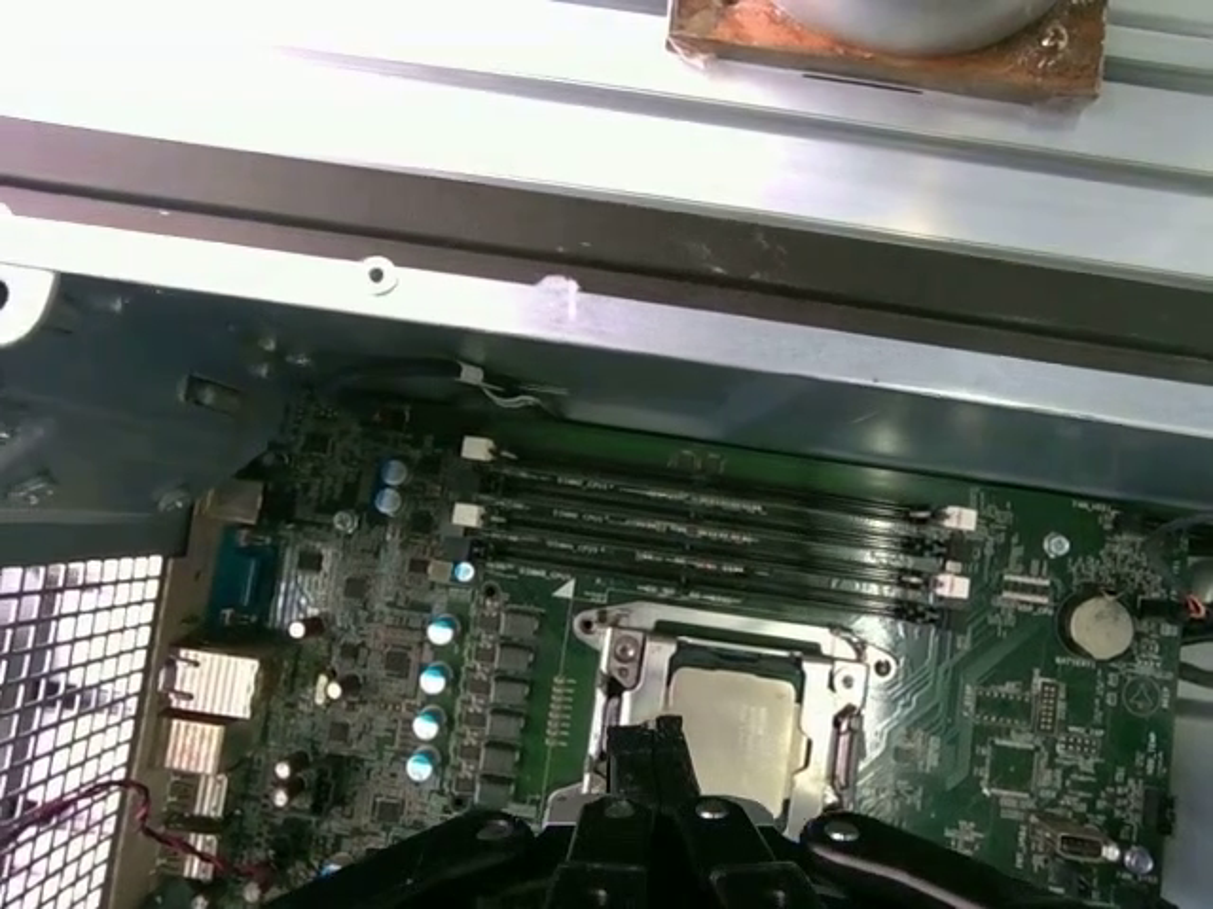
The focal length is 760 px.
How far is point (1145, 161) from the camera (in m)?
0.275
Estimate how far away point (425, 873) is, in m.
0.092
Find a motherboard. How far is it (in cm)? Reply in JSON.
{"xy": [457, 591], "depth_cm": 23.8}
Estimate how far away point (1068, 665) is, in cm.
23.8
